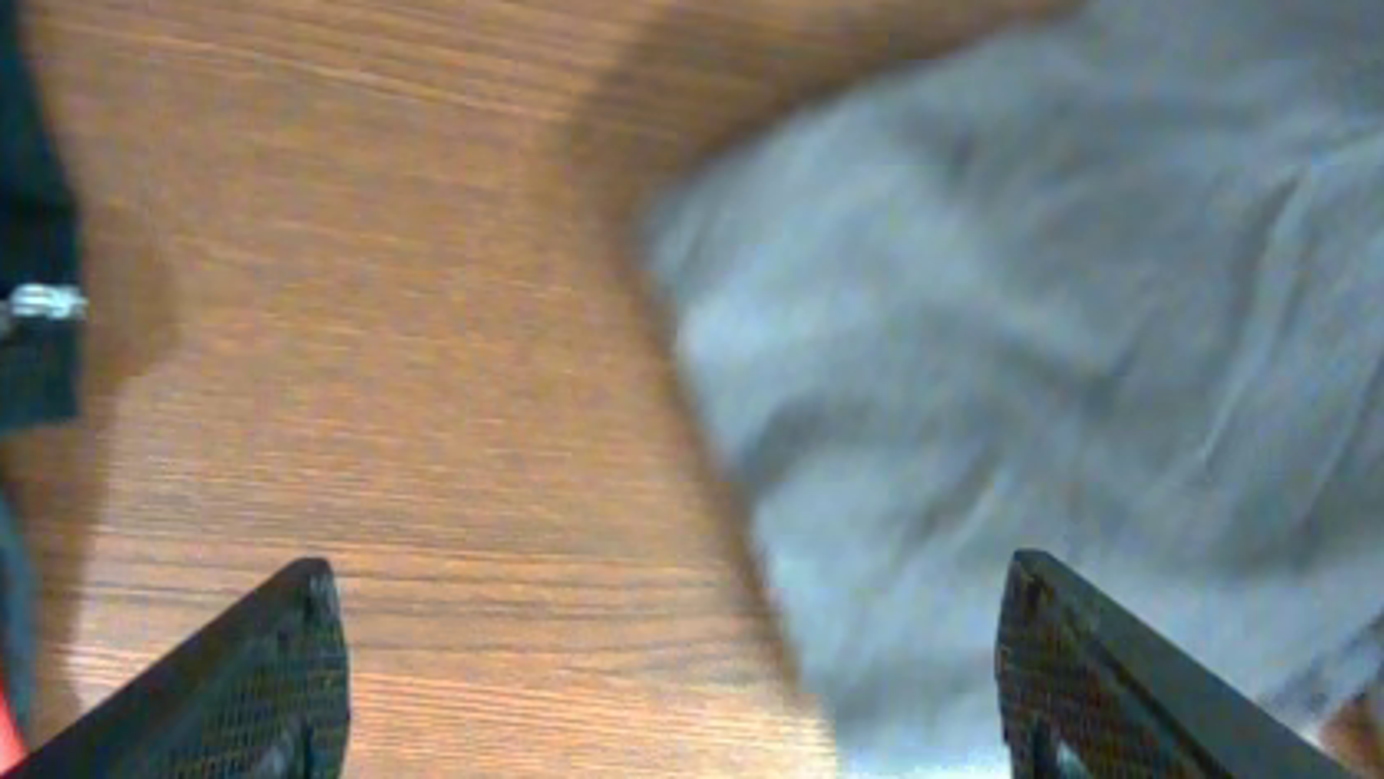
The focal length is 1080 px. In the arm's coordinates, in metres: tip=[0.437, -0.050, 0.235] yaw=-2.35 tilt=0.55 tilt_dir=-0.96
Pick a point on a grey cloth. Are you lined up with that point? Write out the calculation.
Grey cloth: pixel (1128, 298)
Spot straight below the gripper: (590, 408)
Offset right in the picture ≈ 0.178 m
Offset up in the picture ≈ 0.036 m
Picture right, in the arm's axes = (cos(yaw), sin(yaw)) = (cos(-2.35), sin(-2.35)) = (-0.703, -0.711)
Picture up, in the arm's axes = (-sin(yaw), cos(yaw)) = (0.711, -0.703)
Move = offset right × picture right + offset up × picture up = 0.178 × (-0.703, -0.711) + 0.036 × (0.711, -0.703) = (-0.100, -0.152) m
Goal = tip + move = (0.437, -0.050) + (-0.100, -0.152) = (0.337, -0.202) m
Length of the move = √((-0.100)² + (-0.152)²) = 0.182 m
Lined up (within 0.02 m)? 0.182 ≥ 0.02, so no
